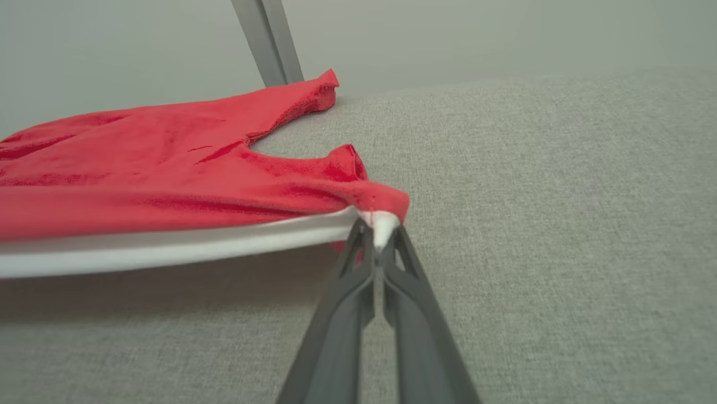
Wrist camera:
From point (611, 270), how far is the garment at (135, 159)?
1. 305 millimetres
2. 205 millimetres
1
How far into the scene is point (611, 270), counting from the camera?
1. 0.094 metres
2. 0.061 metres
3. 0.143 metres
3
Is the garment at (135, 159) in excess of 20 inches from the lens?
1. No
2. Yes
1
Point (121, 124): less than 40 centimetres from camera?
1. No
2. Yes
2
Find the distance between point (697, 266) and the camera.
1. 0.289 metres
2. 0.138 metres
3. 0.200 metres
2
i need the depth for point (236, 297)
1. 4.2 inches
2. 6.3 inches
2
